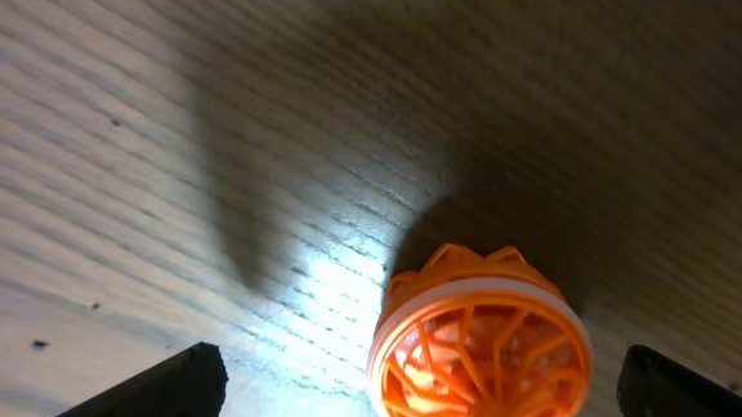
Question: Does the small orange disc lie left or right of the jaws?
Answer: Right.

